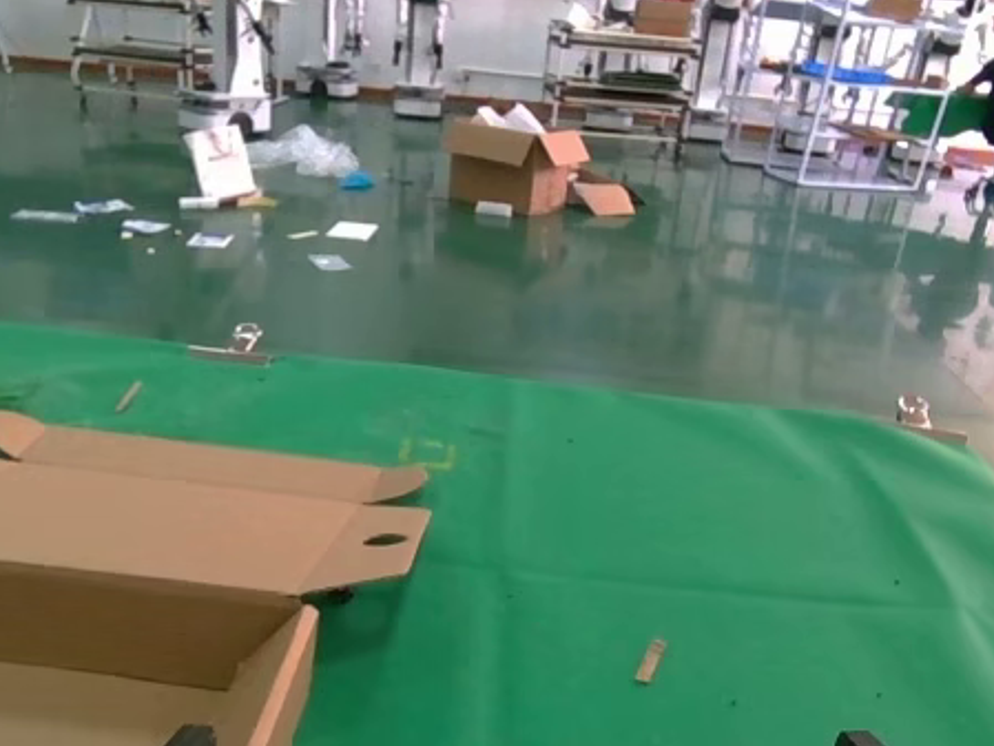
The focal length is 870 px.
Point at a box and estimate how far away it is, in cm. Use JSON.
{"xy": [516, 169], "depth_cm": 407.0}
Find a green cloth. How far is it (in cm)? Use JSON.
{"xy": [835, 572], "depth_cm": 52.6}
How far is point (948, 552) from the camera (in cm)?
55.4
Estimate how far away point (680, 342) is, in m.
3.12
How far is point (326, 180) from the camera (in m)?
4.53
